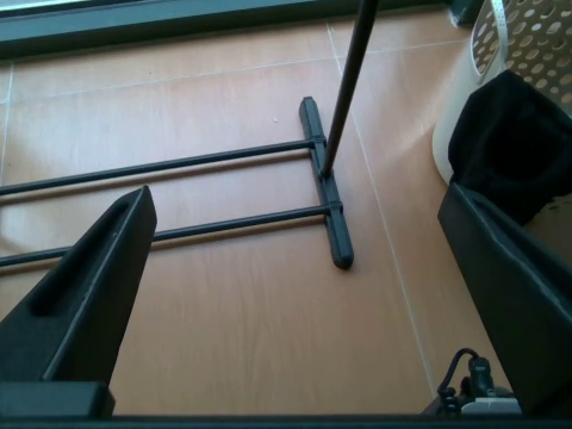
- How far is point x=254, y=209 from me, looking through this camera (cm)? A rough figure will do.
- 71cm
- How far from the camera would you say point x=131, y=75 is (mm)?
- 804mm
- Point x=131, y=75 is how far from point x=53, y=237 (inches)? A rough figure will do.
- 15in
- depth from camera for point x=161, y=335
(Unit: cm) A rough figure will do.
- 62cm
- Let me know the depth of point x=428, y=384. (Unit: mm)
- 605mm
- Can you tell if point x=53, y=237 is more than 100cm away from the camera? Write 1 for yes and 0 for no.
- 0
